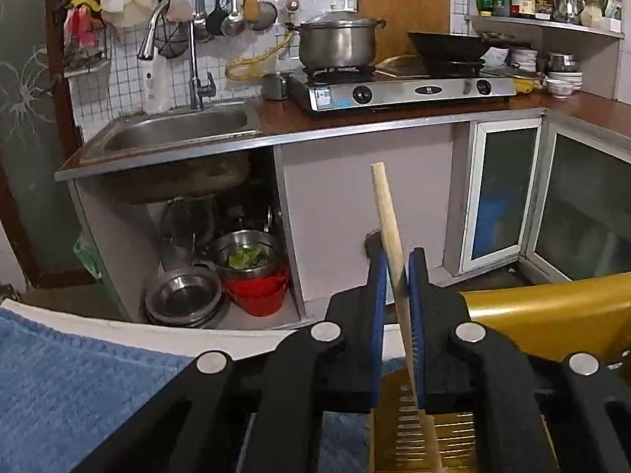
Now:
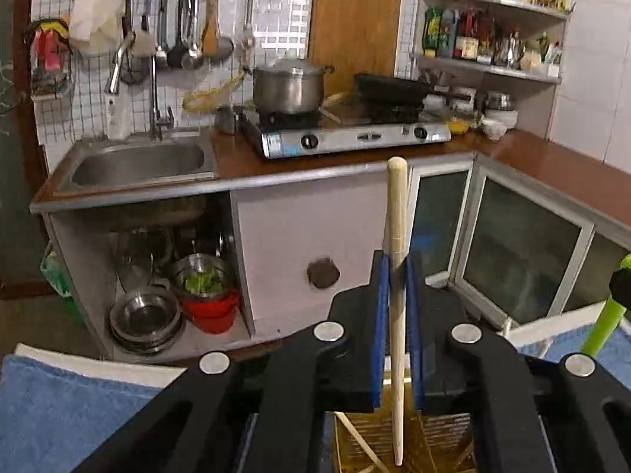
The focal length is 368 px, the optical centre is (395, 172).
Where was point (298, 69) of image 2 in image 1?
[346, 20]
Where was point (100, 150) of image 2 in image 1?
[137, 123]
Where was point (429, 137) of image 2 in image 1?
[493, 91]
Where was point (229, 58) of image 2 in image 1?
[273, 25]
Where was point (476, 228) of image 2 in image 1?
[548, 192]
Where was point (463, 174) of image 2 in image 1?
[532, 132]
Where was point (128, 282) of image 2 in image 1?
[170, 265]
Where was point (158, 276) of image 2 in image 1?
[202, 257]
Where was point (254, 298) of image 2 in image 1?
[304, 276]
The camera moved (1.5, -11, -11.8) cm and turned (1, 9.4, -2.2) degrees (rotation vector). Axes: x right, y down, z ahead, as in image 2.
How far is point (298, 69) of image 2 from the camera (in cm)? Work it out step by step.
In image 1: (346, 20)
Lens distortion: too large to triangulate
Estimated depth: about 109.4 cm
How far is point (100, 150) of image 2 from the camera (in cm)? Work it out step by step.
In image 1: (137, 123)
Lens distortion: too large to triangulate
Estimated depth: about 96.9 cm
